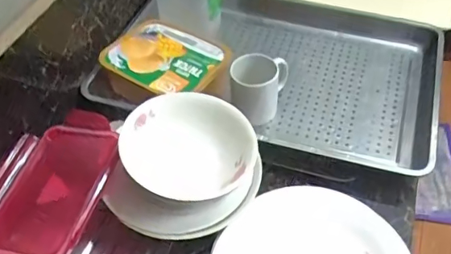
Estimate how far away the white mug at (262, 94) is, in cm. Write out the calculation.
Edges: (258, 53), (258, 126)
Real size ≈ 12.3 cm
Size in pixels = 126 - 53 = 73 px
Focal length ≈ 470 px
Depth = focal length * real size / size in pixels = 470 * 12.3 / 73 = 79.2 cm
